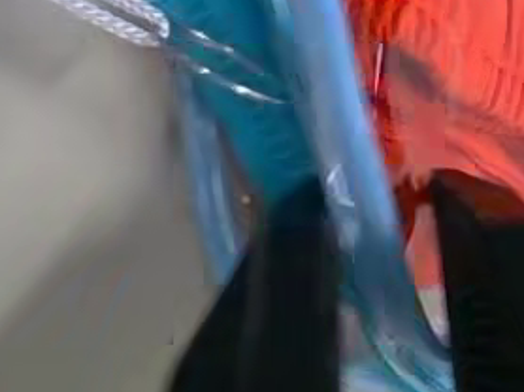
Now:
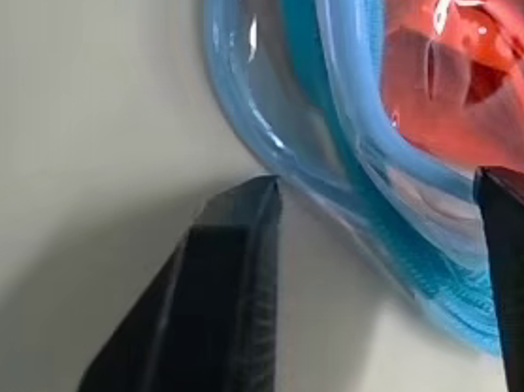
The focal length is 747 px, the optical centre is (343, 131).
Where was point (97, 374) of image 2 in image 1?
on the gripper
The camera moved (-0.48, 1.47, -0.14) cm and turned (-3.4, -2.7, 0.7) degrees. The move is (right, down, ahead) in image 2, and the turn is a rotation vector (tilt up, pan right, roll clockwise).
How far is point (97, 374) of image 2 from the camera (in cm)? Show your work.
In image 1: it moves with the camera, so can't triangulate
Depth by eye ~ 6.5 cm
